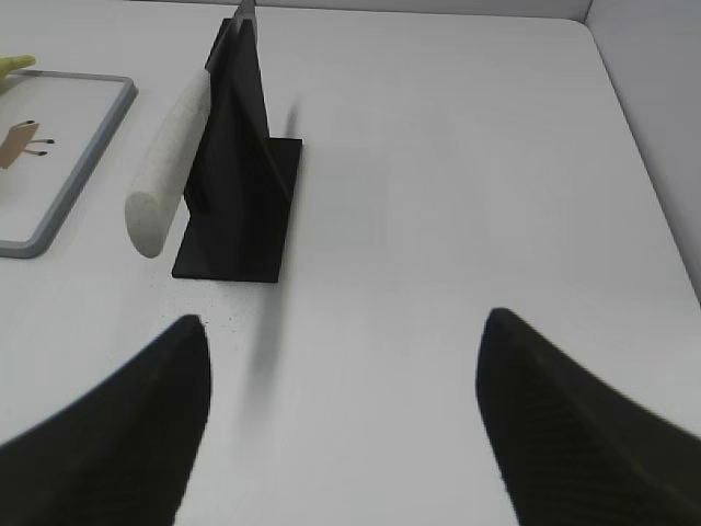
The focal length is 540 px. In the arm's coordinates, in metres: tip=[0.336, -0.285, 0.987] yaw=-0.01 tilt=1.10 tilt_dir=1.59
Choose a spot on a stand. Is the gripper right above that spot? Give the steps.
Stand: pixel (241, 185)
Spot straight below the gripper: below the picture
Error right in the picture ~ -0.082 m
Error up in the picture ~ 0.225 m
Picture right, in the arm's axes = (cos(yaw), sin(yaw)) = (cos(-0.01), sin(-0.01)) = (1.000, -0.010)
Picture up, in the arm's axes = (-sin(yaw), cos(yaw)) = (0.010, 1.000)
Move = error right * picture right + error up * picture up = -0.082 * (1.000, -0.010) + 0.225 * (0.010, 1.000) = (-0.080, 0.226) m
Goal = tip + move = (0.336, -0.285) + (-0.080, 0.226) = (0.256, -0.059) m
Distance to move = sqrt((-0.080)**2 + 0.226**2) = 0.240 m
Lined up (within 0.02 m)? 0.240 >= 0.02, so no
